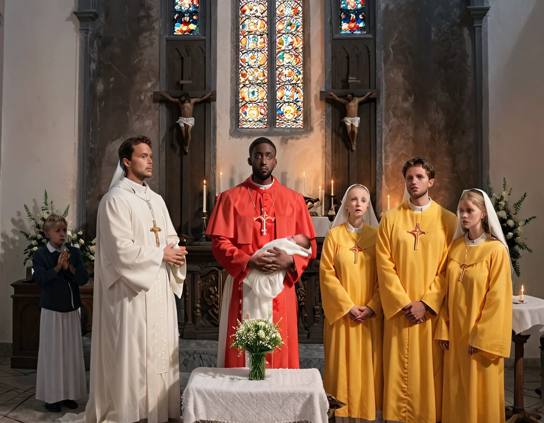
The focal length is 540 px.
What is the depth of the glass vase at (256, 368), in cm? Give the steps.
Endpoints: (257, 353), (257, 380)
Physical size ≈ 17.4 cm
Size in the image = 380 − 353 = 27 px
Depth = focal length × physical size / size in the image = 540 × 17.4 / 27 = 348.0 cm
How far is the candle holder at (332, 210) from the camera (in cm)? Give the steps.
Endpoints: (334, 195), (330, 222)
Physical size ≈ 37.2 cm
Size in the image = √((334 − 330)² + (222 − 195)²) = 27 px
Depth = focal length × physical size / size in the image = 540 × 37.2 / 27 = 744.0 cm
